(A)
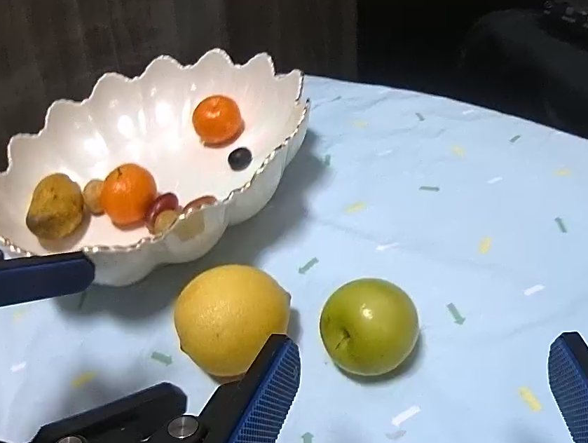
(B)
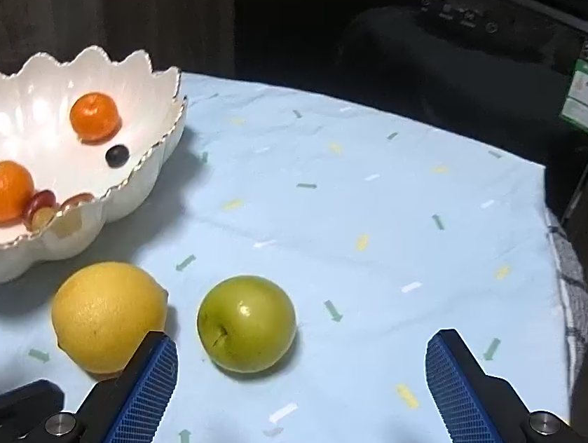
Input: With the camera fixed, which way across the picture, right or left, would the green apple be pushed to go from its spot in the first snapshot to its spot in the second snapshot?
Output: left
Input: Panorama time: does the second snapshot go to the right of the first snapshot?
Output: yes
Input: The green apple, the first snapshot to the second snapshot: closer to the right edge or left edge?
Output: left edge
